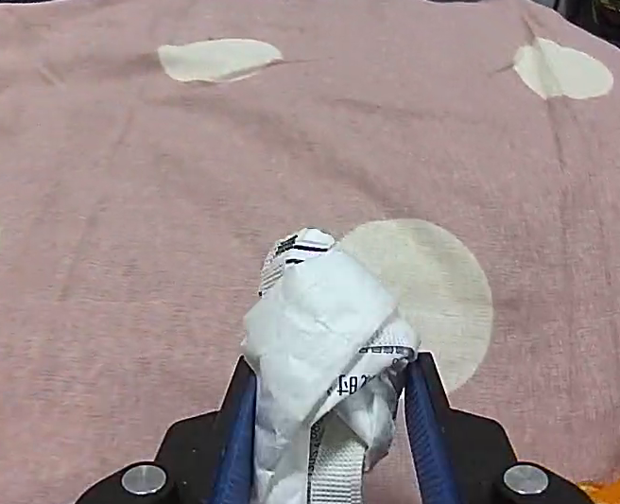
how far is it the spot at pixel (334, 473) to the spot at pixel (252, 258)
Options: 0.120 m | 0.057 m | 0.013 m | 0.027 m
0.120 m
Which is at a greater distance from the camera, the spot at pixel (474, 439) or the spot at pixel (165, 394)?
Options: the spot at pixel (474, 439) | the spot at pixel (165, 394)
the spot at pixel (165, 394)
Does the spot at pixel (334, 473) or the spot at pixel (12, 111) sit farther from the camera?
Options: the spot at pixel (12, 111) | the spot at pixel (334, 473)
the spot at pixel (12, 111)
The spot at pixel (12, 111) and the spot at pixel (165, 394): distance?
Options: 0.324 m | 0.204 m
0.204 m
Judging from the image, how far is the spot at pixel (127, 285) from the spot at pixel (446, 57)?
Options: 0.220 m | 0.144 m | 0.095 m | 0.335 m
0.220 m
